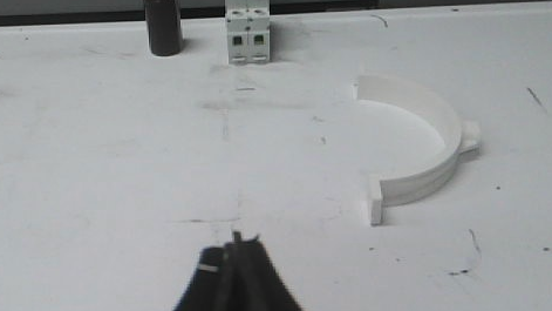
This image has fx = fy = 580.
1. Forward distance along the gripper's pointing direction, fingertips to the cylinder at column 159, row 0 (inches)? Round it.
Still 15in.
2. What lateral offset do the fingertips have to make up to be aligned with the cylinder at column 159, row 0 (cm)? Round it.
Around 6cm left.
